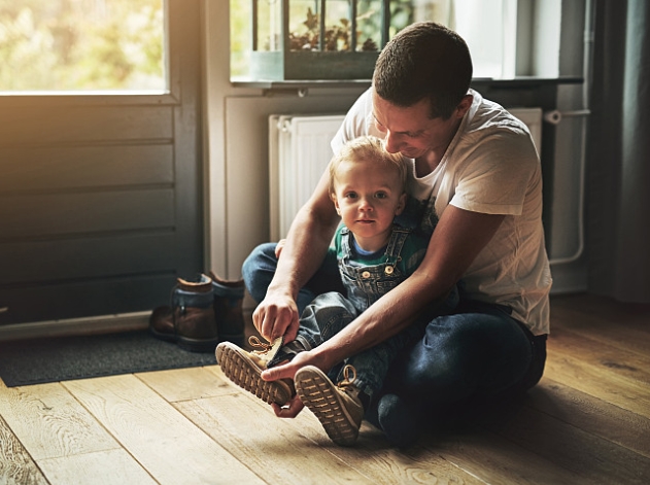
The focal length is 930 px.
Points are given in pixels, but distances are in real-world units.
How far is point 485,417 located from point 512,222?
431 millimetres

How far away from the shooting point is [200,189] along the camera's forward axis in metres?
2.89

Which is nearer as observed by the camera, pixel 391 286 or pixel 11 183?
pixel 391 286

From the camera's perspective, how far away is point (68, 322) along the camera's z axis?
2.74 meters

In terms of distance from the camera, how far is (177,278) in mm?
2811

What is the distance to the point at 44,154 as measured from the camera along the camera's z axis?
264cm

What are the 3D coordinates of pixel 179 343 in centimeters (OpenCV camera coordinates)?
(-41, 28, 261)

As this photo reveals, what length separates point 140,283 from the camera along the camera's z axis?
283 cm

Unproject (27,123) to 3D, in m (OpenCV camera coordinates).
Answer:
(-0.83, -0.33, 2.61)

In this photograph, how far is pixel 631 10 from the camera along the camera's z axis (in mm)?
2906

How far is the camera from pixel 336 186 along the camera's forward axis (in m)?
2.03

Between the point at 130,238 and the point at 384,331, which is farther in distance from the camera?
the point at 130,238

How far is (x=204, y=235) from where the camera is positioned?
2912 millimetres

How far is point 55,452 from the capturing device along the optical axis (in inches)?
72.0

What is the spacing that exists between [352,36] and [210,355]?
42.3 inches

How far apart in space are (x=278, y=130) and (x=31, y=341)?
0.95 meters

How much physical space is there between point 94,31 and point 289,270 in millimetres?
1065

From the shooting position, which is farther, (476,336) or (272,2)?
(272,2)

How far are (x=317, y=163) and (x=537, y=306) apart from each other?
3.15ft

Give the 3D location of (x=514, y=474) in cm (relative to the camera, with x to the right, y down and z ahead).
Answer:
(36, 43, 175)

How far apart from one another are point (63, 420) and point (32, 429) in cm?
8
